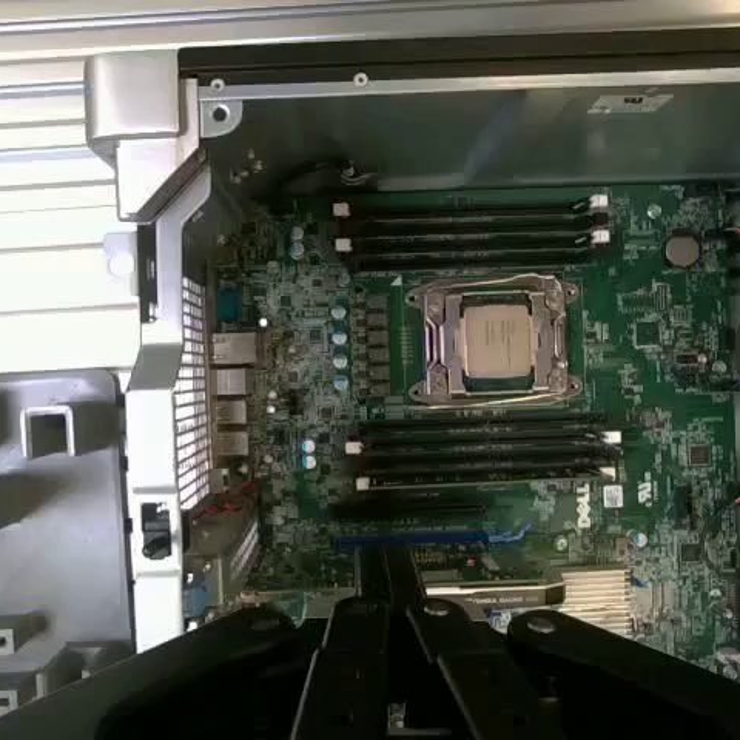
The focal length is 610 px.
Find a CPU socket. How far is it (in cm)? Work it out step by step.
Location: (492, 332)
Opposite edges: (424, 343), (566, 339)
Size in pixels = √((566 - 424)² + (343 - 339)²) = 142 px
Real size ≈ 8.3 cm
Depth = focal length × real size / size in pixels = 610 × 8.3 / 142 = 35.7 cm
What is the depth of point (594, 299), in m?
0.357
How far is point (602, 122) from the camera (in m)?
0.270
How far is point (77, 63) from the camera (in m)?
0.380
